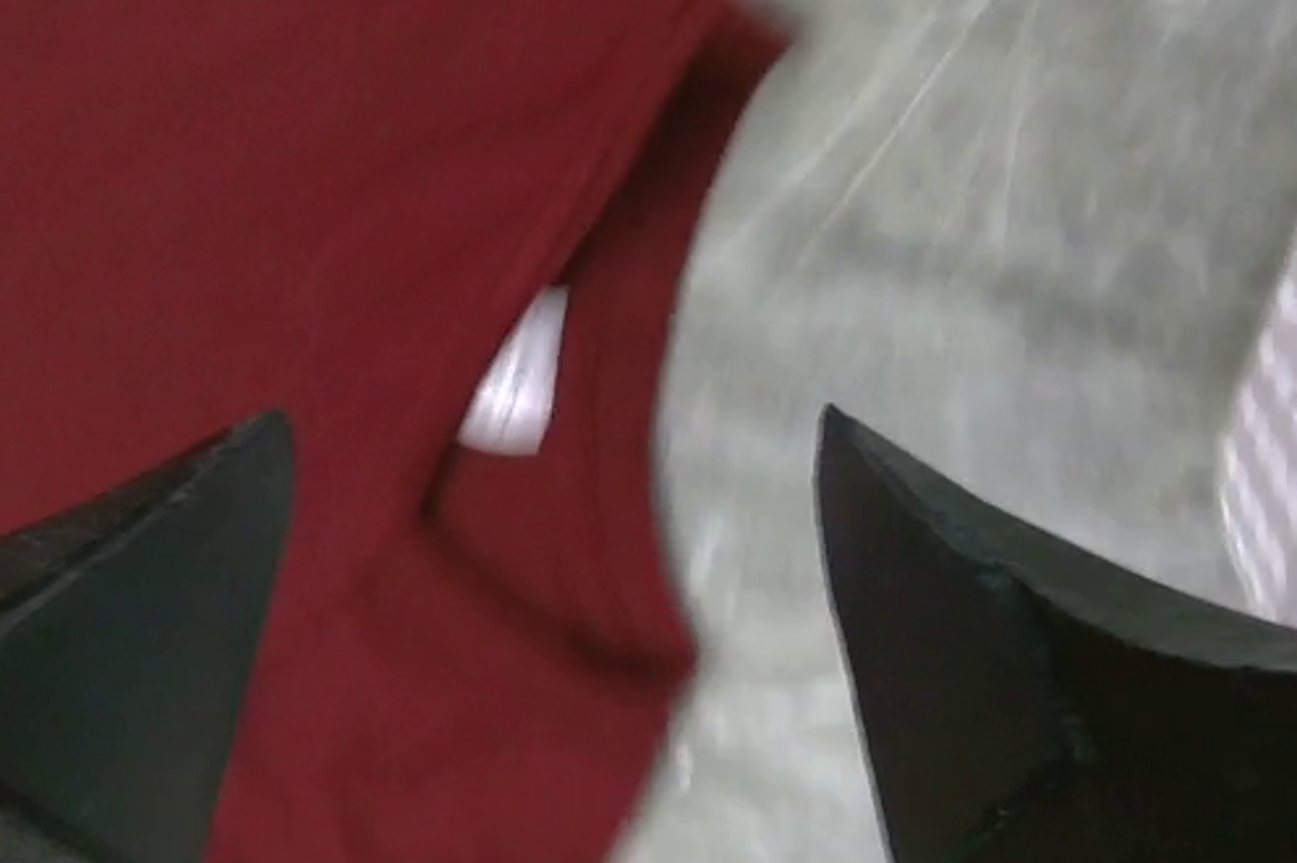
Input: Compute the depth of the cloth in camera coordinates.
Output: 239 millimeters.
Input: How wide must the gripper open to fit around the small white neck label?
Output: 15 millimeters.
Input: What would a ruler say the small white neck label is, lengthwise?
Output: 43 millimeters.
